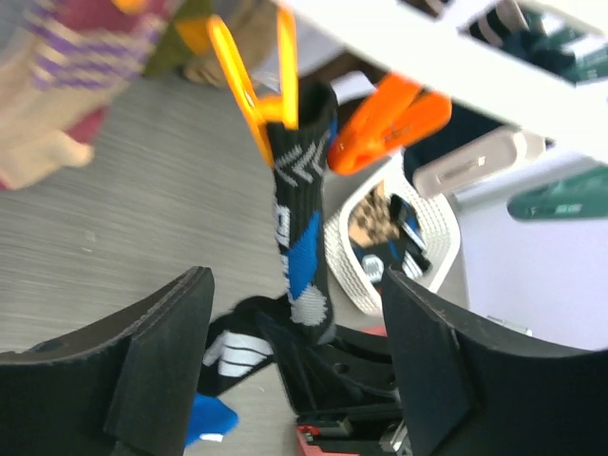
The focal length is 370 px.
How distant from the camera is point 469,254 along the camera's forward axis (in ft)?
3.405

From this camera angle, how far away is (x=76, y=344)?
7.3 cm

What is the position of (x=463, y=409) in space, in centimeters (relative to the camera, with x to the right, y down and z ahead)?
(3.2, 3.6, 7.4)

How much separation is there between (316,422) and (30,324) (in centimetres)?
32.8

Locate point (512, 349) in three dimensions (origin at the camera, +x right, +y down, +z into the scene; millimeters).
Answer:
(38, 22, 67)

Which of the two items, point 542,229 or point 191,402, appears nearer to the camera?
point 191,402

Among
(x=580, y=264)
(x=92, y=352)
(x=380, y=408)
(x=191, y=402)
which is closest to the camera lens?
(x=92, y=352)

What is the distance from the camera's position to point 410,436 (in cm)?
11.0

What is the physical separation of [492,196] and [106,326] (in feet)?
3.559

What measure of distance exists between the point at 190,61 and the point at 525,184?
2.763ft

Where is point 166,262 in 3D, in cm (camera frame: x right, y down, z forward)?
(-18.3, 4.3, 49.3)

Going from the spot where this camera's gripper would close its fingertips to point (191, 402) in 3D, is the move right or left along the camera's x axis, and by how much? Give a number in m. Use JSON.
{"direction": "left", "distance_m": 0.033}

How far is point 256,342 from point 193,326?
0.571 ft

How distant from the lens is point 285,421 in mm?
534

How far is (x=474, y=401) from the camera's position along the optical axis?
0.070 metres

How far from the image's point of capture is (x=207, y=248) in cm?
53.6

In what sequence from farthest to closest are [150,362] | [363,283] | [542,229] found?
[542,229], [363,283], [150,362]

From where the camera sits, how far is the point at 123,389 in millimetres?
74

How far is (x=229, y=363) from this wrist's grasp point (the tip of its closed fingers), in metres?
0.183

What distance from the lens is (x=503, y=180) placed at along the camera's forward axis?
0.968 metres

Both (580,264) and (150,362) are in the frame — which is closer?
(150,362)

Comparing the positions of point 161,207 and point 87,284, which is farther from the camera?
point 161,207

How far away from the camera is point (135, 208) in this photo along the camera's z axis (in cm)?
48.7

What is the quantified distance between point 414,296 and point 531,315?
92.9 cm

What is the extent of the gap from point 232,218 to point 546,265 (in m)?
0.752

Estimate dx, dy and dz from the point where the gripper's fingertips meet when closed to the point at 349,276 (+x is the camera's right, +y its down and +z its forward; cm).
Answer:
(7.7, 6.1, 47.8)

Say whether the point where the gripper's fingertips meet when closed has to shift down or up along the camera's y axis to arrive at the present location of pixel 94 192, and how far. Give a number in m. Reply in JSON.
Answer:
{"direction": "up", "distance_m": 0.065}
